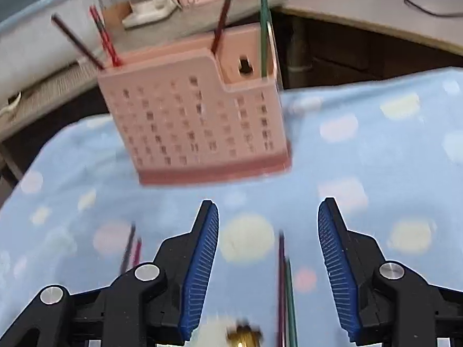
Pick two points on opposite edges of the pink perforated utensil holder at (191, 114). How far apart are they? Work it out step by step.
True size ≈ 15.9 cm
Opposite edges: (182, 40), (207, 181)
Size in pixels = √((207 - 182)² + (181 - 40)²) = 143 px
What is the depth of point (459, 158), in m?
0.30
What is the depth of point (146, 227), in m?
0.32
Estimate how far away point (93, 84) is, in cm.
58.4
